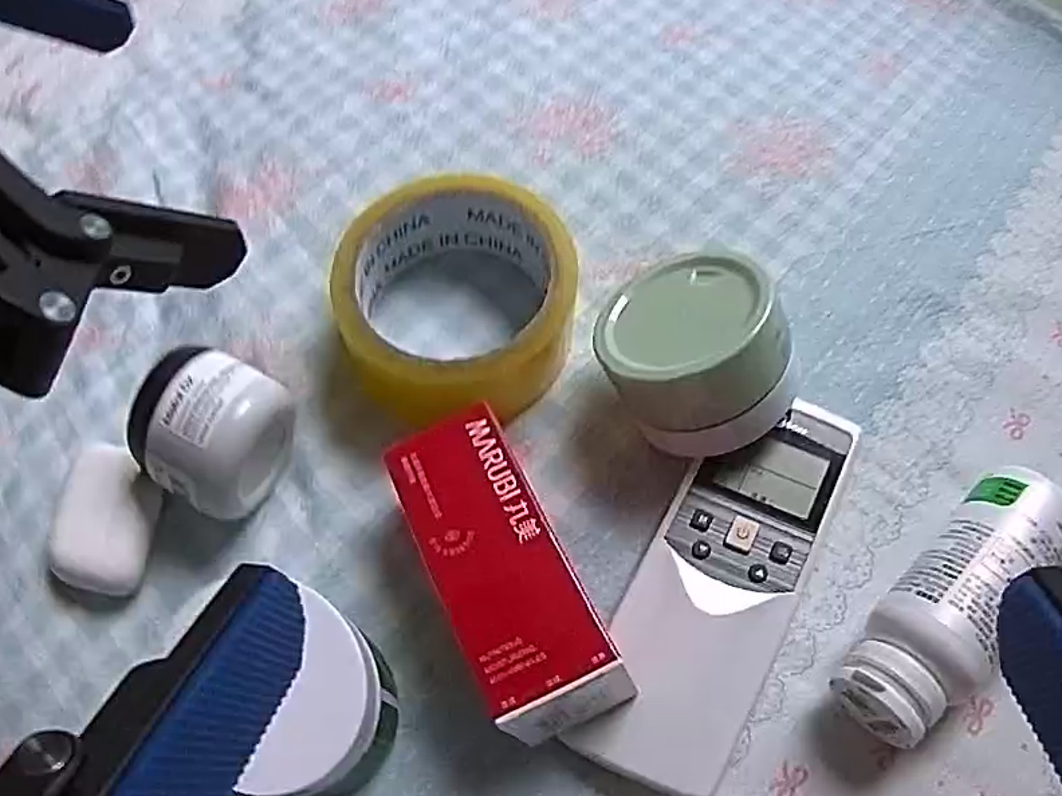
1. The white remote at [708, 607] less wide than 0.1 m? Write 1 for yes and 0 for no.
1
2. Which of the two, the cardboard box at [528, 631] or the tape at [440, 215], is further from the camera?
The more distant is the tape.
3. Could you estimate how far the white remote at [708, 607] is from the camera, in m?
It's 0.271 m away.
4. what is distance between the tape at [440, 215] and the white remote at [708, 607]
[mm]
Somewhere around 189 mm.
